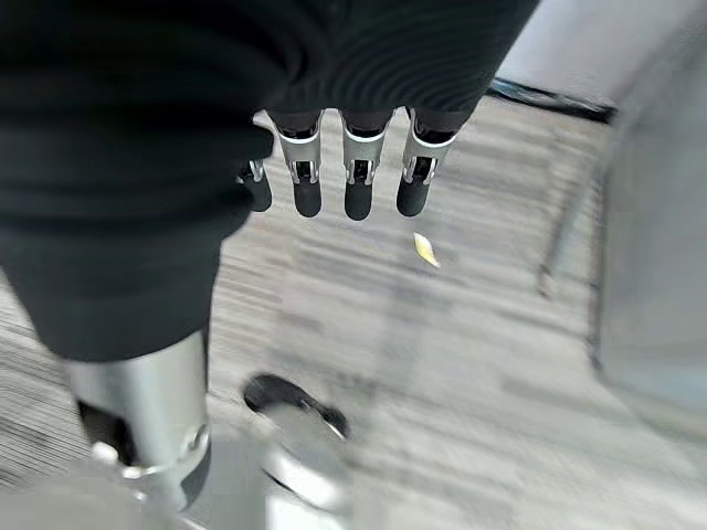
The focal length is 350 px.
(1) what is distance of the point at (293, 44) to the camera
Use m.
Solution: 0.062 m
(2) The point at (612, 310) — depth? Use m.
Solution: 0.586 m
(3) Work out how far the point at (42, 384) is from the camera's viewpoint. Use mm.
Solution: 601 mm
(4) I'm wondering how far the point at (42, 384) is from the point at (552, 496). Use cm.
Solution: 88.0 cm
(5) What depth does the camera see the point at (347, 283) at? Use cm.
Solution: 65.6 cm
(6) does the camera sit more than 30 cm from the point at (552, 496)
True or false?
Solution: True
